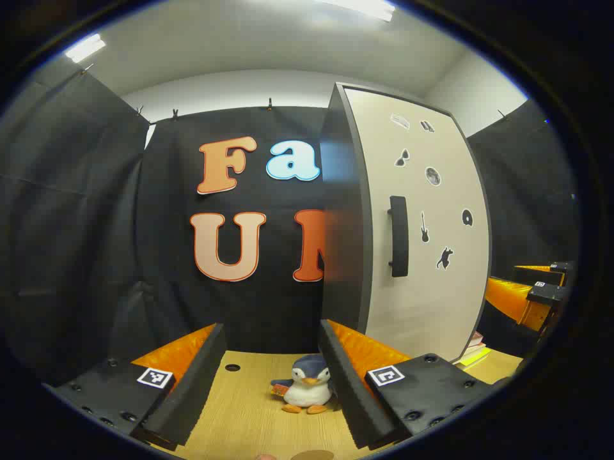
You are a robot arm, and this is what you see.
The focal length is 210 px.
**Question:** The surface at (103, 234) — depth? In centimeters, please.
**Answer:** Approximately 51.3 cm.

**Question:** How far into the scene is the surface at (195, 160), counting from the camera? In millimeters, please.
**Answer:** About 868 mm from the camera.

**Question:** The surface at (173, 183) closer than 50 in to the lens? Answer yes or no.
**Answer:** yes

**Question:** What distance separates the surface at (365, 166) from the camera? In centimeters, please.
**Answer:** I'd say 37.0 cm.

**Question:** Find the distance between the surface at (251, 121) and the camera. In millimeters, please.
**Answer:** Approximately 946 mm.

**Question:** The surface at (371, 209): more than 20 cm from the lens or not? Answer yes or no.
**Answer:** yes

